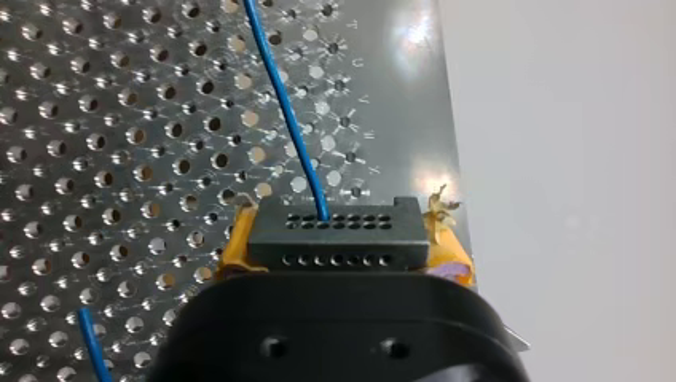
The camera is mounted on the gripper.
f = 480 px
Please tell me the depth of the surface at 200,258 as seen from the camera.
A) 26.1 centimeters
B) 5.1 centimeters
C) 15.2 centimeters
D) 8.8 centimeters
A)
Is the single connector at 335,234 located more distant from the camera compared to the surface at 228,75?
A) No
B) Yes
A)
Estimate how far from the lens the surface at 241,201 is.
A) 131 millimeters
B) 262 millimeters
B)
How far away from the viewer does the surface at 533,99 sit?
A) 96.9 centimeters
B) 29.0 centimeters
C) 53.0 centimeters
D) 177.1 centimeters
B)
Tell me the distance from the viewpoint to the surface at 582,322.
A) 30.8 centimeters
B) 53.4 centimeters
A)
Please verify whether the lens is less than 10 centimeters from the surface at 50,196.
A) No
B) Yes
A)
